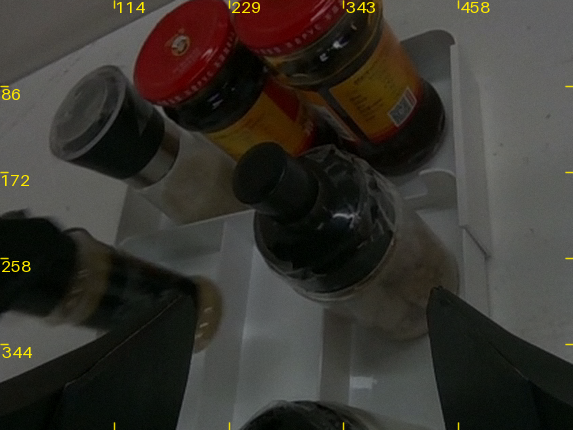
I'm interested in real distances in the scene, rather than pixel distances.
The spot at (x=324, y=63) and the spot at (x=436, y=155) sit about 11 cm from each other.
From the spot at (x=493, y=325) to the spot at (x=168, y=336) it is 7 cm.
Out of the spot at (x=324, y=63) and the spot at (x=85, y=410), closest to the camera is the spot at (x=85, y=410).
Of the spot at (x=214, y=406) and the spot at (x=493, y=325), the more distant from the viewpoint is the spot at (x=214, y=406).
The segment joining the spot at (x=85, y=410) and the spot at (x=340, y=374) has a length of 22 cm.
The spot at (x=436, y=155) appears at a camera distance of 33 cm.
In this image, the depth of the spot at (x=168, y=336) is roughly 13 cm.
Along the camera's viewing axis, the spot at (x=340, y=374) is 29 cm out.
